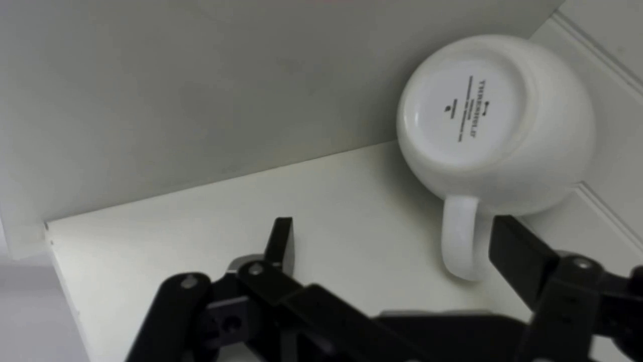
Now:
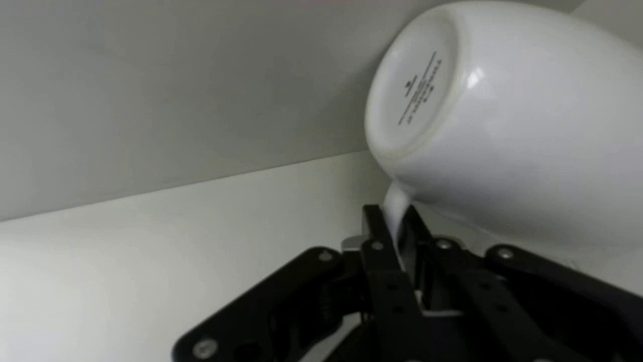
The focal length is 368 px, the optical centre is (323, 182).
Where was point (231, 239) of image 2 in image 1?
hidden
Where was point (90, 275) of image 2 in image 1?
[167, 265]
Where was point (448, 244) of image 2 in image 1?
on the gripper
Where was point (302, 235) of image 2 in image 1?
[355, 222]
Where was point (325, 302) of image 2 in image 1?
on the gripper
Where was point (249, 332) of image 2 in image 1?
on the gripper
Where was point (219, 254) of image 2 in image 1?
hidden
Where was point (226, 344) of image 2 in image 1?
on the gripper
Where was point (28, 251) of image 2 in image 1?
[107, 244]
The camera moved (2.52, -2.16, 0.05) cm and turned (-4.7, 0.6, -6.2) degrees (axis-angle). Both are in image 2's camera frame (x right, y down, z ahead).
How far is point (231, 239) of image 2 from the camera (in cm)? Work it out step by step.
Match in image 1: hidden, so can't triangulate
Depth: about 17.5 cm
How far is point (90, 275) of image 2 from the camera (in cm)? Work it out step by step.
Match in image 1: (167, 265)
Lens distortion: small
Corrected for the turn = (167, 265) rotated by (4.7, -0.6, 6.2) degrees = (158, 217)
Disparity in x = 158 - 90 = 68 px
Pixels from centre = 158 - 323 = -165 px
Depth = (focal length * move right - pixels from centre * move ahead) / disparity = (368 * 2.52 - (-165) * 0.05) / 68 = (927.36 - (-8.25)) / 68 = 935.61 / 68 = 13.8 cm
